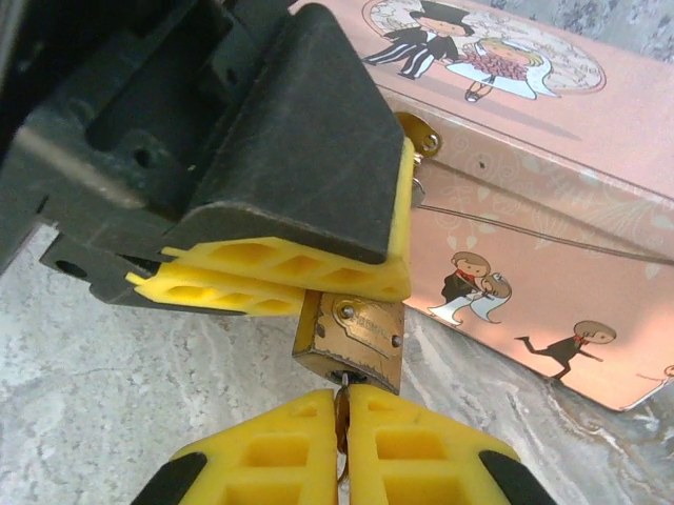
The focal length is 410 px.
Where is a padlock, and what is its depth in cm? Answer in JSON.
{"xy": [350, 336], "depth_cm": 9.5}
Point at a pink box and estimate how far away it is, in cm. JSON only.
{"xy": [549, 181], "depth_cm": 12.2}
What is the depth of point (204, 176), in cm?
6.4
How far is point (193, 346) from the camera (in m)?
0.151
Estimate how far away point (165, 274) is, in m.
0.082
